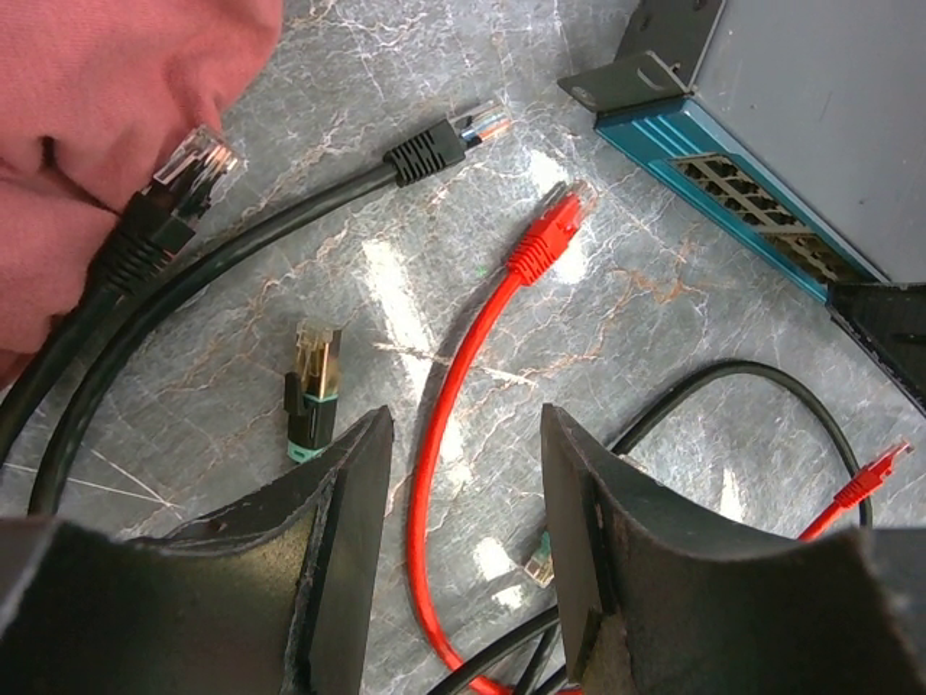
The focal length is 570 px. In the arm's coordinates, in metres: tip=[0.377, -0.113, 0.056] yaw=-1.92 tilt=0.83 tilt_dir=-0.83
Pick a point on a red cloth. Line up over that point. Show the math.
Red cloth: pixel (107, 80)
Where the gripper would land: (401, 384)
Gap right in the image ≈ -0.074 m
Gap up in the image ≈ 0.077 m
Image right, in the arm's axes = (cos(yaw), sin(yaw)) = (cos(-1.92), sin(-1.92)) = (-0.342, -0.940)
Image up, in the arm's axes = (-sin(yaw), cos(yaw)) = (0.940, -0.342)
Move = gap right × image right + gap up × image up = -0.074 × (-0.342, -0.940) + 0.077 × (0.940, -0.342) = (0.098, 0.043) m
Goal = tip + move = (0.377, -0.113) + (0.098, 0.043) = (0.475, -0.070) m
Distance to move = √(0.098² + 0.043²) = 0.107 m
Lined up before the move (within 0.02 m)? 0.107 ≥ 0.02, so no
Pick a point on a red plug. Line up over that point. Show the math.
Red plug: pixel (870, 478)
Where the gripper would land: (401, 384)
Gap right in the image ≈ 0.221 m
Gap up in the image ≈ -0.062 m
Image right, in the arm's axes = (cos(yaw), sin(yaw)) = (cos(-1.92), sin(-1.92)) = (-0.342, -0.940)
Image up, in the arm's axes = (-sin(yaw), cos(yaw)) = (0.940, -0.342)
Move = gap right × image right + gap up × image up = 0.221 × (-0.342, -0.940) + (-0.062) × (0.940, -0.342) = (-0.134, -0.187) m
Goal = tip + move = (0.377, -0.113) + (-0.134, -0.187) = (0.243, -0.300) m
Distance to move = √((-0.134)² + (-0.187)²) = 0.230 m
Lined up before the move (within 0.02 m)? 0.230 ≥ 0.02, so no
